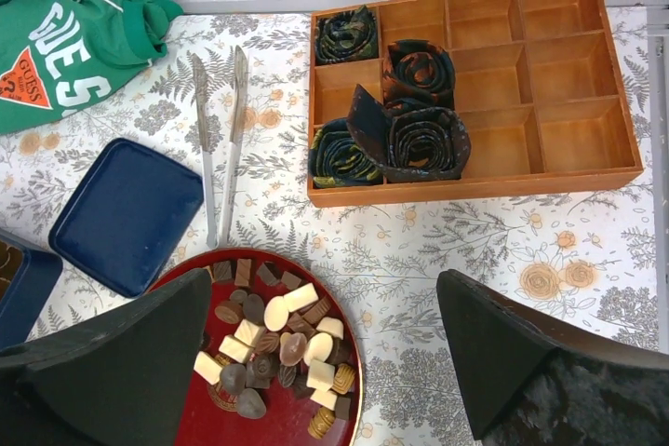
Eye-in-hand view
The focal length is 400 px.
[request] Which side edge of the image is the chocolate at column 227, row 309 not close to, right or left?
[reply] Right.
[request] Suppose the chocolate at column 227, row 309 and a cup placed at the exact middle of the image trade positions. Which way does the chocolate at column 227, row 309 travel, left or right?
[reply] Right.
[request] If I push the red plate at column 213, row 425 from its right side, will it move away from the centre or toward the centre of the photo?
[reply] Away from the centre.
